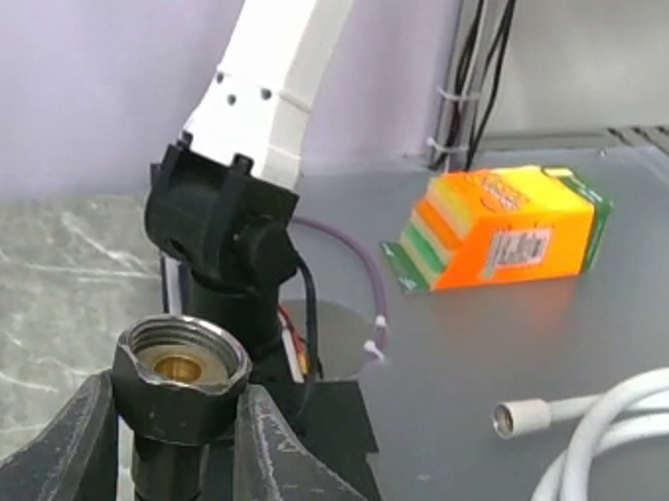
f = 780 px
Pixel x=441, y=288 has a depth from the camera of 64.0 cm.
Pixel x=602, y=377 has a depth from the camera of 56.9 cm.
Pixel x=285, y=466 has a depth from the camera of 10.0 cm.
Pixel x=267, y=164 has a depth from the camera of 45.8 cm.
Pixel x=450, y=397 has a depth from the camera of 53.6 cm.
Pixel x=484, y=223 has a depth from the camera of 61.0 cm.
